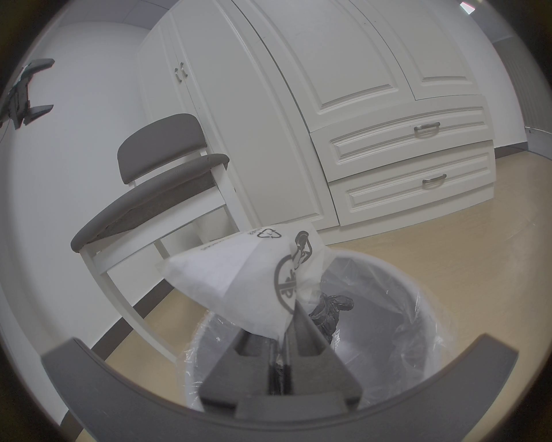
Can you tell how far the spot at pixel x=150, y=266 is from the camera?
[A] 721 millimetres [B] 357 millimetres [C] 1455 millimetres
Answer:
[A] 721 millimetres
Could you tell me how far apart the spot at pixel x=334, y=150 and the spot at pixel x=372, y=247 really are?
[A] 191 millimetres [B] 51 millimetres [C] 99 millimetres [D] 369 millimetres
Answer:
[D] 369 millimetres
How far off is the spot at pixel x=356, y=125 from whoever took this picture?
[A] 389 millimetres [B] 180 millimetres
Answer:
[A] 389 millimetres
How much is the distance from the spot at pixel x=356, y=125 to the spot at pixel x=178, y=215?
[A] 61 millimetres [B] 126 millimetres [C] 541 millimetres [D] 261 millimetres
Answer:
[C] 541 millimetres
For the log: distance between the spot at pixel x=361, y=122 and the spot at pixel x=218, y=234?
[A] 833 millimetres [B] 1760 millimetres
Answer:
[A] 833 millimetres
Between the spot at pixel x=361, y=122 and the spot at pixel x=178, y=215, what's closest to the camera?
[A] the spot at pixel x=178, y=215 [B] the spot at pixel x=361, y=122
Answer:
[A] the spot at pixel x=178, y=215
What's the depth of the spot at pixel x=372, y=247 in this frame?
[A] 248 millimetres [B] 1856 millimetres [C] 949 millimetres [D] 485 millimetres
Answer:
[D] 485 millimetres
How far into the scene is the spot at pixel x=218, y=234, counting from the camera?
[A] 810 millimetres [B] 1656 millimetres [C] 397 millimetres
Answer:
[A] 810 millimetres
